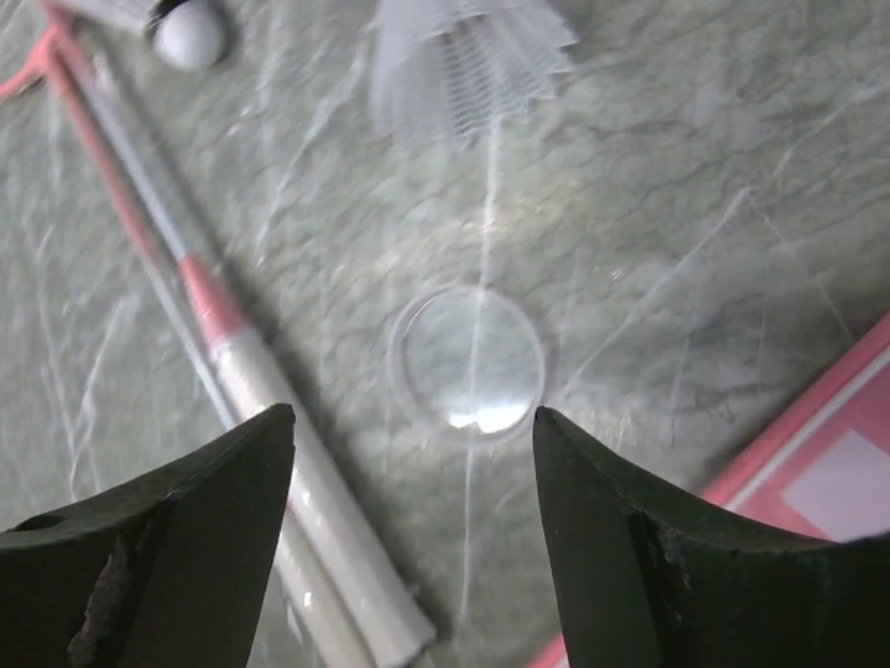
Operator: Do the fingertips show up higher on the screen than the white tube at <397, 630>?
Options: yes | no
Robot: yes
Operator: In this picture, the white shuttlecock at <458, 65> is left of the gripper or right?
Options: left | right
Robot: right
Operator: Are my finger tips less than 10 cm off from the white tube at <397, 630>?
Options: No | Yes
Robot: No
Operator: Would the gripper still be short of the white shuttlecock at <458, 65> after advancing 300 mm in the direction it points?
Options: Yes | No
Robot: No
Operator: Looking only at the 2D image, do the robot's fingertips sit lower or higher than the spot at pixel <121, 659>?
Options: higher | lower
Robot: higher
